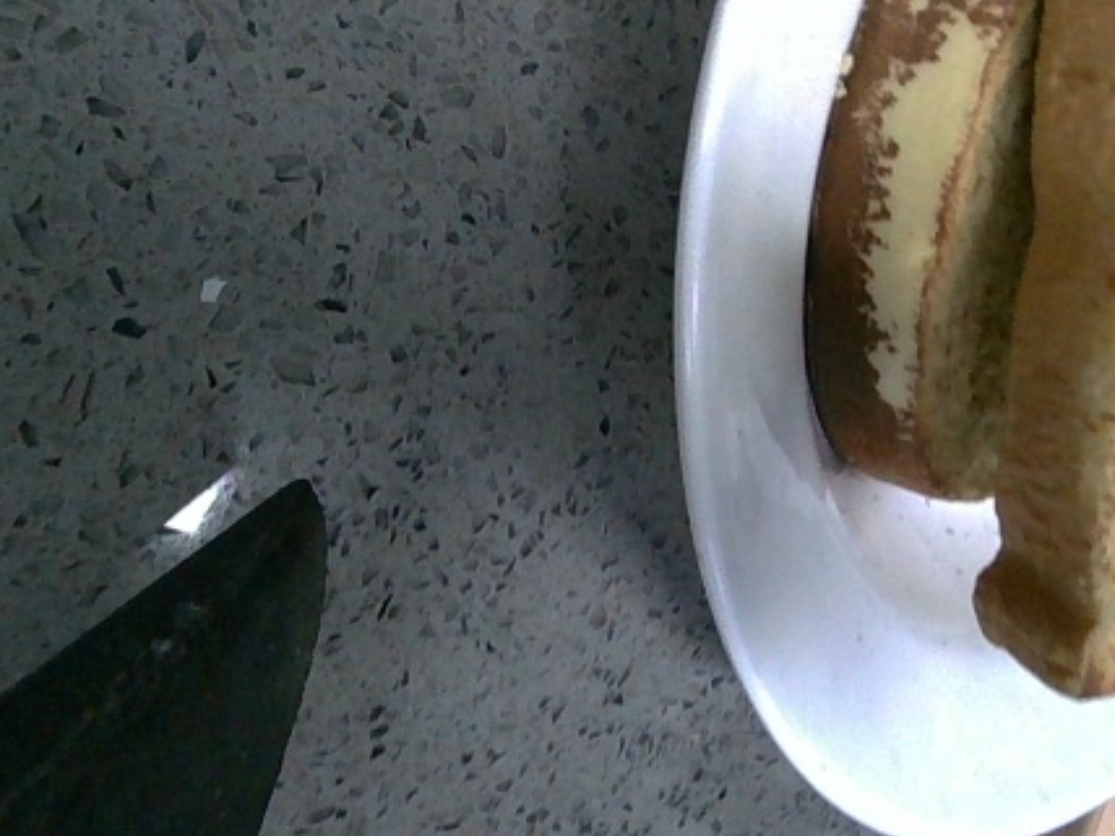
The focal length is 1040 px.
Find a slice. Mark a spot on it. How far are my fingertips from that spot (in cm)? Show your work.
Where the fingertips would meet: pixel (763, 527), depth ≈ 10.2 cm
Slice: pixel (923, 181), depth ≈ 12.2 cm
Ahead = object depth - fingertip depth = 12.2 - 10.2 = 2.0 cm
Right of the fingertips ≈ 2.1 cm
Down from the fingertips ≈ -3.7 cm
Straight-line distance = sqrt(ahead^2 + right^2 + down^2) = sqrt(2.0^2 + 2.1^2 + (-3.7)^2) = 4.7 cm
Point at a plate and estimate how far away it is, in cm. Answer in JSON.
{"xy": [834, 571], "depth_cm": 14.0}
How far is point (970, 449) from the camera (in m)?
0.141
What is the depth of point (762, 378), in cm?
12.2
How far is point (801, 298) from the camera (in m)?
0.128
